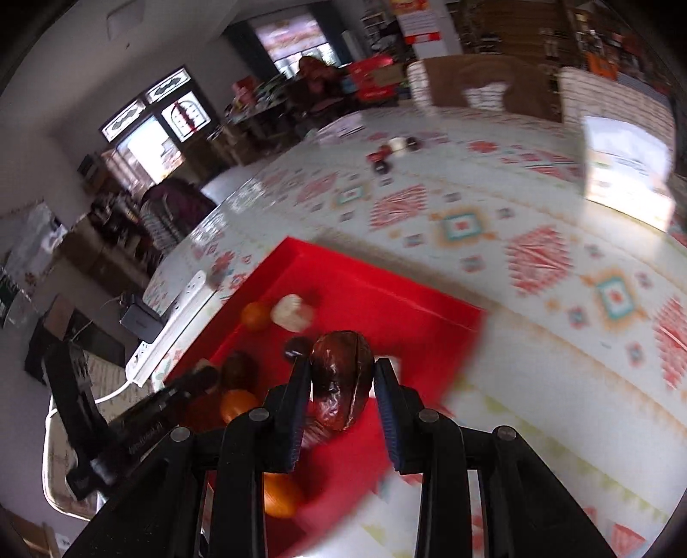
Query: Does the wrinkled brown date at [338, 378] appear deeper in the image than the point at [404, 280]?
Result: no
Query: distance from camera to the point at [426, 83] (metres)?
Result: 0.620 metres
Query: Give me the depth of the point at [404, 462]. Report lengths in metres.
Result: 0.063 metres
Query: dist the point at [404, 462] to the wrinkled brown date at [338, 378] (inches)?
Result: 2.0 inches
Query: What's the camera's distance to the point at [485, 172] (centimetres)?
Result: 29.6 centimetres
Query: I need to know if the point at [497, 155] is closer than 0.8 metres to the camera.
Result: yes
